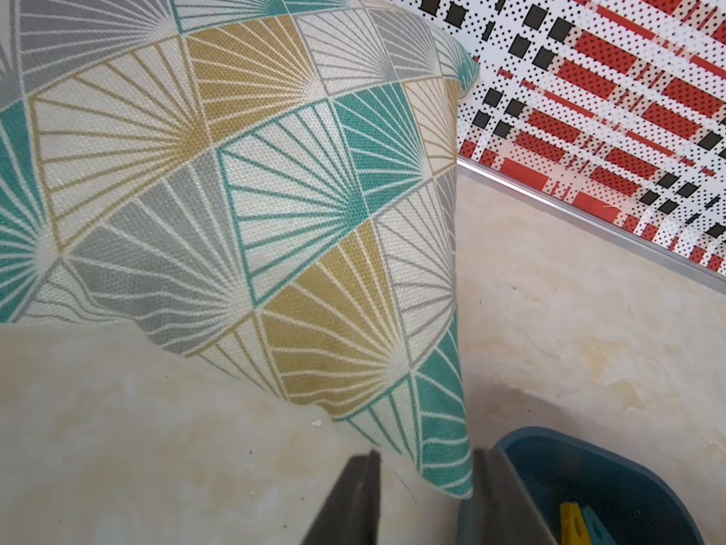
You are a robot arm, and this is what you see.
Q: In terms of distance from the camera, is the yellow clothespin closer or farther than the patterned pillow located at (128,124)?
A: closer
B: farther
A: B
Q: To end up at the yellow clothespin, should the patterned pillow located at (128,124) be nudged left or right?
A: left
B: right
A: B
Q: If someone slid the yellow clothespin over to the patterned pillow located at (128,124), would it travel up or down in the frame?
A: up
B: down
A: A
